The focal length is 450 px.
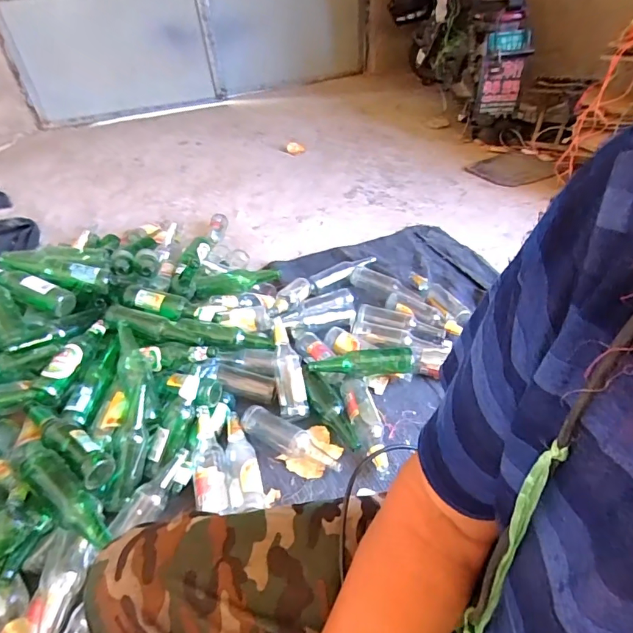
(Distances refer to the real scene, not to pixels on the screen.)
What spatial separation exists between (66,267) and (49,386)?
0.339 metres

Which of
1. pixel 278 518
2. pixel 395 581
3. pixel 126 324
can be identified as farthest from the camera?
pixel 126 324

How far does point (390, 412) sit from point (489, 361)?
920mm

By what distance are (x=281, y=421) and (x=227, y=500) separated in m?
0.216

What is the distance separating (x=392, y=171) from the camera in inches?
99.03

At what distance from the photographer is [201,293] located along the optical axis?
4.318 feet

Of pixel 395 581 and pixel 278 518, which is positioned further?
pixel 278 518

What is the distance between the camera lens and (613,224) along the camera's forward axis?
17.8cm

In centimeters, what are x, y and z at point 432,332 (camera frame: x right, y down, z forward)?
(34.7, 4.6, 131.8)

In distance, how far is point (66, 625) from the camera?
773 millimetres

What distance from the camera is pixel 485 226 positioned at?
6.288 feet

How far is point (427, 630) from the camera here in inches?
13.19

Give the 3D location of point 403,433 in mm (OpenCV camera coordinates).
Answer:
(215, 287, 1094)

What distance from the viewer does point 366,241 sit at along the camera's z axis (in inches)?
72.10

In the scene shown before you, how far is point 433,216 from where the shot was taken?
199.7cm

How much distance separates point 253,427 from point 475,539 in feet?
2.616

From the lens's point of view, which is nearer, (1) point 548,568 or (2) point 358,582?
(1) point 548,568

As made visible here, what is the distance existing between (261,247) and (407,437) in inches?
40.05

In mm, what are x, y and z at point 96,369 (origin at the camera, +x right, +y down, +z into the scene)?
(-544, 132, 1141)

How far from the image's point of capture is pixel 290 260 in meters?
1.752

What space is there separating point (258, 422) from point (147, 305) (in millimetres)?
434

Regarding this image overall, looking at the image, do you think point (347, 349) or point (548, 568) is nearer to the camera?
point (548, 568)

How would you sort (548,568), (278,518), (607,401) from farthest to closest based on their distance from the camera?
1. (278,518)
2. (548,568)
3. (607,401)
